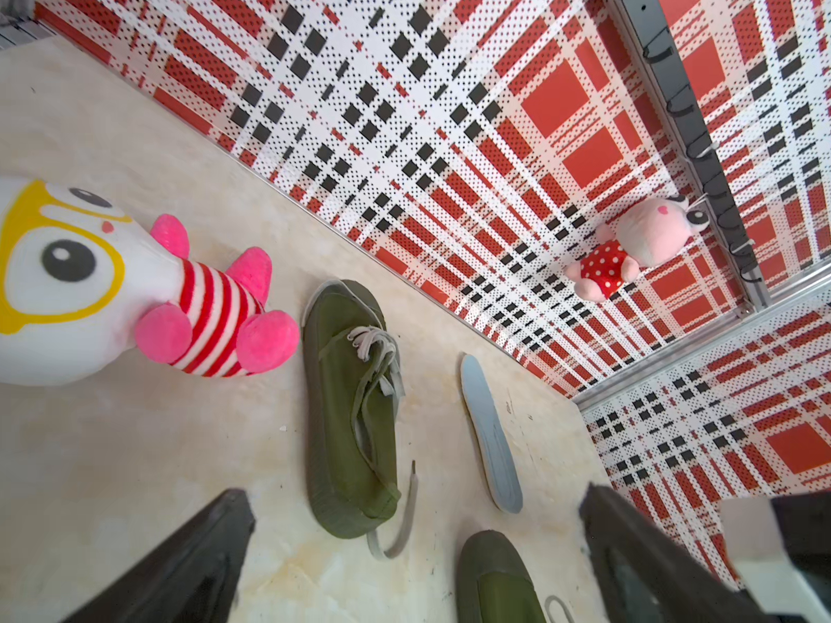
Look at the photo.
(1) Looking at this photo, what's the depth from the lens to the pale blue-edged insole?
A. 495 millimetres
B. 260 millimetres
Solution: A
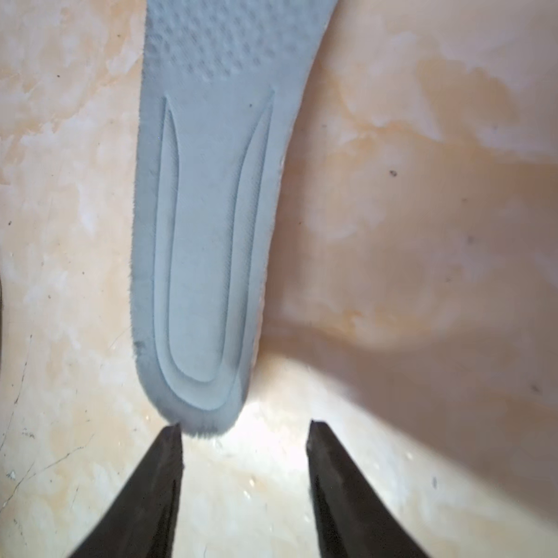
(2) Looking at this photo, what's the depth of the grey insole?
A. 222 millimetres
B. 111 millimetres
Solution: B
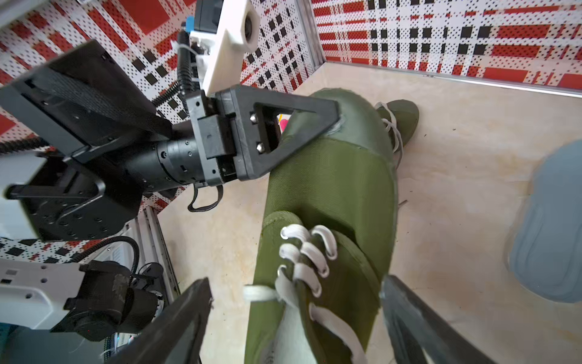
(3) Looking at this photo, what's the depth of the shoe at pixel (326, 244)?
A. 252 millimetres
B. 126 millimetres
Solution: B
